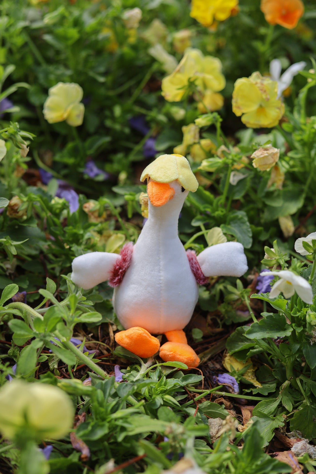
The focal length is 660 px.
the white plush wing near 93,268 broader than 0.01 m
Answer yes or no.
yes

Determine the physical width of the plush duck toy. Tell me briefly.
0.135 m, roughly.

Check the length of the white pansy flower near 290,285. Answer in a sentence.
It comes to about 0.040 m.

